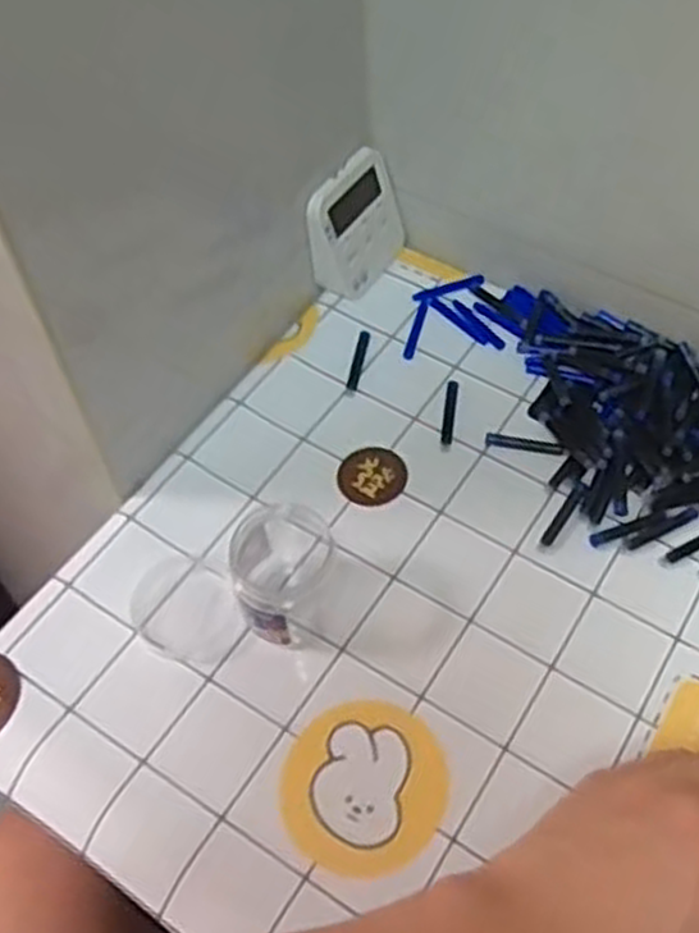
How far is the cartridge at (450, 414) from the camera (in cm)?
59.7
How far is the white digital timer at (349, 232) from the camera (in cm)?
64.8
